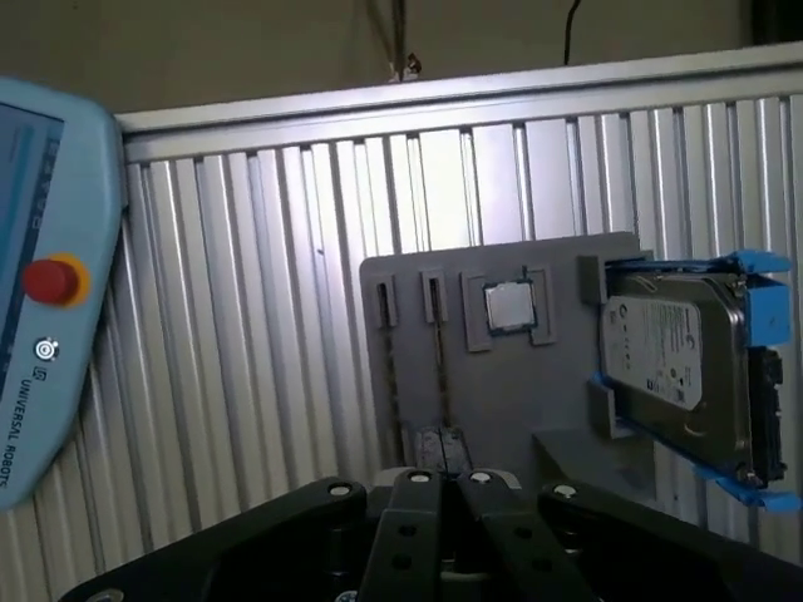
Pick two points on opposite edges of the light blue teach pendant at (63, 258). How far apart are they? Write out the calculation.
Real size ≈ 24.2 cm
Edges: (63, 93), (63, 443)
Size in pixels = 443 - 93 = 350 px
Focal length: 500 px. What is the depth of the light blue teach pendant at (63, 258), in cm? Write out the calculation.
Distance from the camera = focal length · real size / size in pixels = 500 · 24.2 / 350 = 34.6 cm
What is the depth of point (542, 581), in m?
0.071
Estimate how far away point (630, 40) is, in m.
1.078
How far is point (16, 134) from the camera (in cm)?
32.9
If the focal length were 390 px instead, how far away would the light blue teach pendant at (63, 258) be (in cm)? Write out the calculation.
Distance from the camera = focal length · real size / size in pixels = 390 · 24.2 / 350 = 27.0 cm
